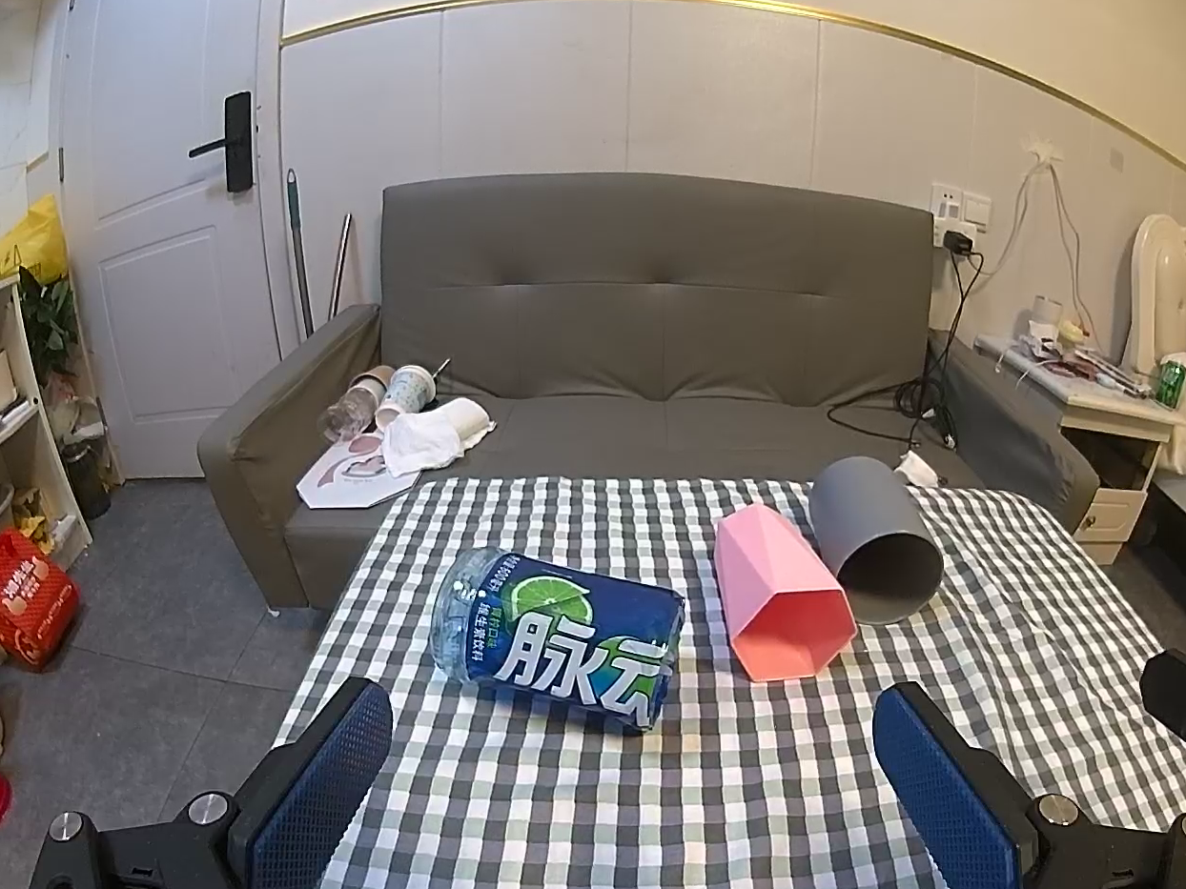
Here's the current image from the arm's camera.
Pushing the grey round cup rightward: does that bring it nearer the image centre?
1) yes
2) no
2
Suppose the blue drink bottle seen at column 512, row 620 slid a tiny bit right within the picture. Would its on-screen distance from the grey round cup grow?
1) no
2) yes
1
